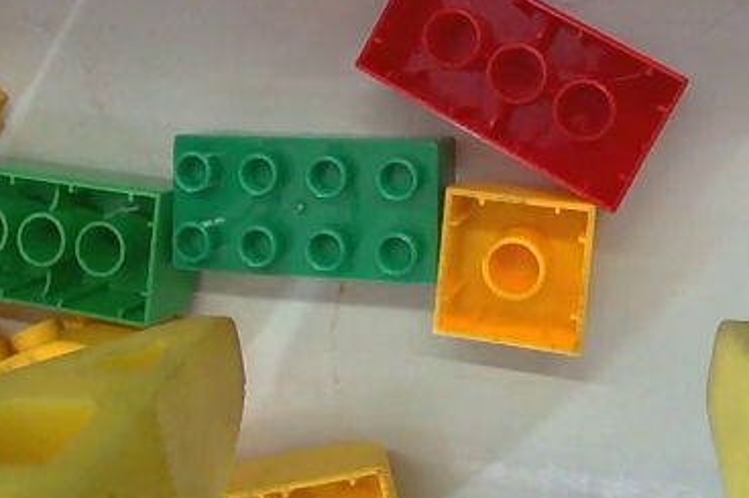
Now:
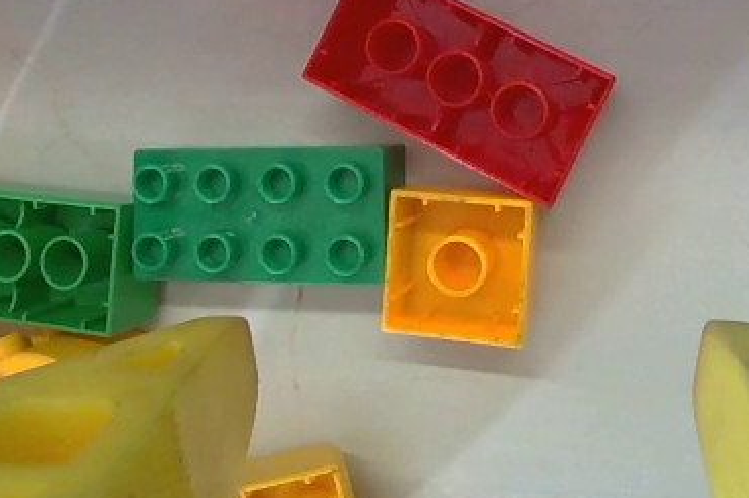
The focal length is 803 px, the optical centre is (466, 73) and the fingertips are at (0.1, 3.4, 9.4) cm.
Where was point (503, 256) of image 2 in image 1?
[561, 259]
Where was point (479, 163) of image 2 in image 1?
[539, 162]
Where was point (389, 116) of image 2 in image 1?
[446, 111]
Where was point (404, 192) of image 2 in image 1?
[459, 190]
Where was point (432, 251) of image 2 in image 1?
[487, 251]
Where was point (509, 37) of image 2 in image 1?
[576, 32]
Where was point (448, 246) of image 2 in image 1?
[504, 248]
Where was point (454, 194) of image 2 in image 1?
[513, 194]
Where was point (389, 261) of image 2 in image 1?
[442, 261]
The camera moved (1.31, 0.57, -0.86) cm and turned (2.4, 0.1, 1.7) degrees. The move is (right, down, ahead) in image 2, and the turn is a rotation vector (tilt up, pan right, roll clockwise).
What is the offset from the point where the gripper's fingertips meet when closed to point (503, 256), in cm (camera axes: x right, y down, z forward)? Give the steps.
Match in image 1: (561, 259)
Lens distortion: small
With the camera's turn undone = (561, 259) rotated by (-2.4, -0.1, -1.7) degrees = (567, 292)
Disparity in x = 567 − 503 = 64 px
Pixels from centre = 567 − 466 = 101 px
Depth = (focal length × move right − pixels from centre × move ahead) ÷ disparity = (803 × 1.31 − 101 × (-0.86)) ÷ 64 = (1051.93 − (-86.86)) ÷ 64 = 1138.79 ÷ 64 = 17.8 cm
Right of the camera = (x − centre x) × depth ÷ focal length = (503 − 466) × 17.8 ÷ 803 = 0.8 cm
Down from the camera = (y − centre y) × depth ÷ focal length = (256 − 73) × 17.8 ÷ 803 = 4.1 cm
From the fingertips = (right, down, depth) − fingertips = (0.8, 4.1, 17.8) − (0.1, 3.4, 9.4) = (0.7, 0.7, 8.4) cm
If I closed now, would that point be between the fingertips? no
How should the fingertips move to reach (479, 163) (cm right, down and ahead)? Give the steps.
Match in image 1: (539, 162)
Lens distortion: small
With the camera's turn undone = (539, 162) rotated by (-2.4, -0.1, -1.7) degrees = (541, 194)
Disparity in x = 541 − 479 = 62 px
Pixels from centre = 541 − 466 = 75 px
Depth = (focal length × move right − pixels from centre × move ahead) ÷ disparity = (803 × 1.31 − 75 × (-0.86)) ÷ 62 = (1051.93 − (-64.5)) ÷ 62 = 1116.43 ÷ 62 = 18.0 cm
Right of the camera = (x − centre x) × depth ÷ focal length = (479 − 466) × 18.0 ÷ 803 = 0.3 cm
Down from the camera = (y − centre y) × depth ÷ focal length = (163 − 73) × 18.0 ÷ 803 = 2.0 cm
From the fingertips = (right, down, depth) − fingertips = (0.3, 2.0, 18.0) − (0.1, 3.4, 9.4) = (0.2, -1.4, 8.6) cm
If I closed now, would that point be between the fingertips? no
